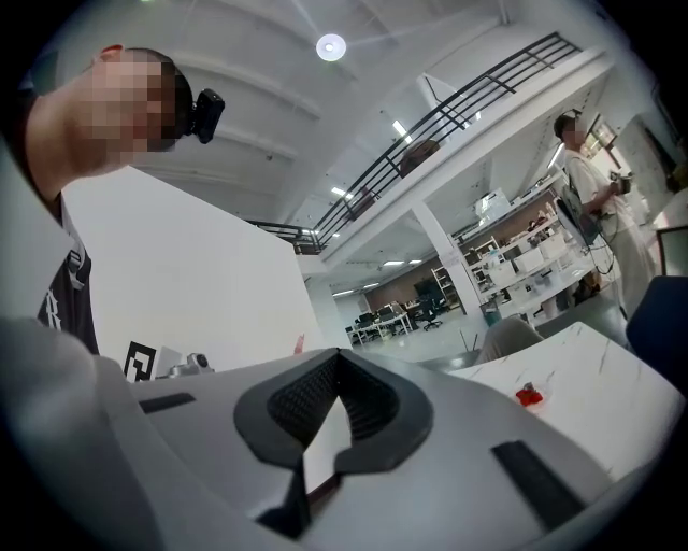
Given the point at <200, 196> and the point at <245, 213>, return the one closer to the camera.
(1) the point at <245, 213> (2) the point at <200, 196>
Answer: 2
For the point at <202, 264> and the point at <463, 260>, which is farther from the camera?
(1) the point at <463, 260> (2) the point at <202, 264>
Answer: 1
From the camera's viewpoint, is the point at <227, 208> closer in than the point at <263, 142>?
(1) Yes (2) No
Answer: 2
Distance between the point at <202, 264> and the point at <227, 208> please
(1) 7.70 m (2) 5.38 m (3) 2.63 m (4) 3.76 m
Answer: 2
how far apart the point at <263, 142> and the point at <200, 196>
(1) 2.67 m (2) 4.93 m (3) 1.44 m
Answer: 1
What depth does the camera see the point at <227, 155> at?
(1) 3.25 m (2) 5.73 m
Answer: 1
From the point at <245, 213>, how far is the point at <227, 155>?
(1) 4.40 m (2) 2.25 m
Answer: 2
